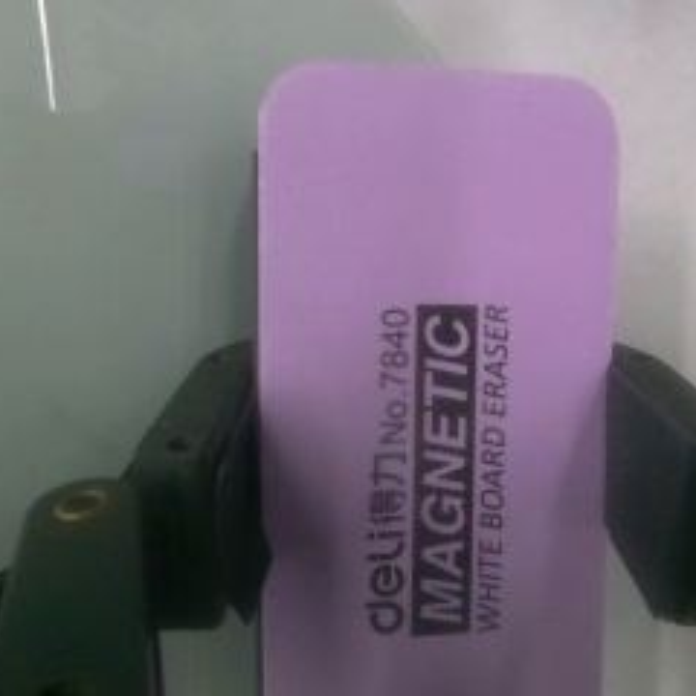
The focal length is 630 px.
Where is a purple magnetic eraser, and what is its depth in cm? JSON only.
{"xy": [436, 169], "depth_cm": 7.9}
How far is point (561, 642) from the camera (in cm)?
8.1
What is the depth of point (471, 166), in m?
0.079
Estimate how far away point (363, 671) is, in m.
0.077
